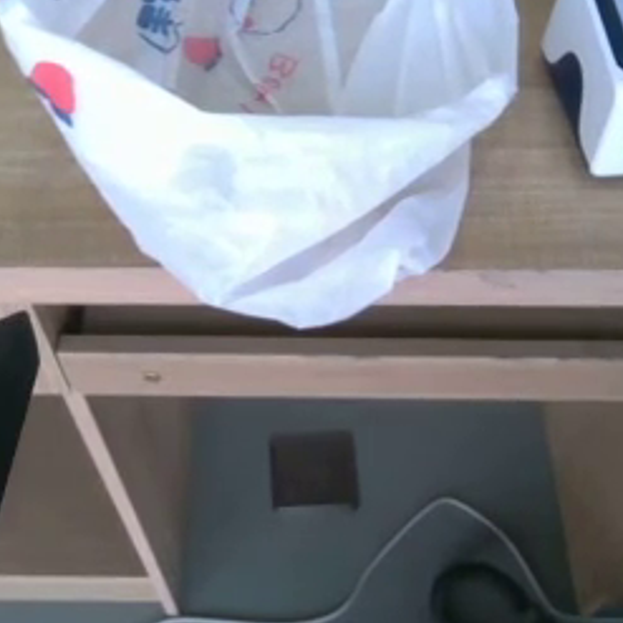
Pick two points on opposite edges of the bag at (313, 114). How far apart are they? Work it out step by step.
Physical size ≈ 22.0 cm
Edges: (54, 114), (498, 114)
Size in pixels = 498 - 54 = 444 px
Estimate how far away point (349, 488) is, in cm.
110.3
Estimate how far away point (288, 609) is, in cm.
102.3
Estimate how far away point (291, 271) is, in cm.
37.4
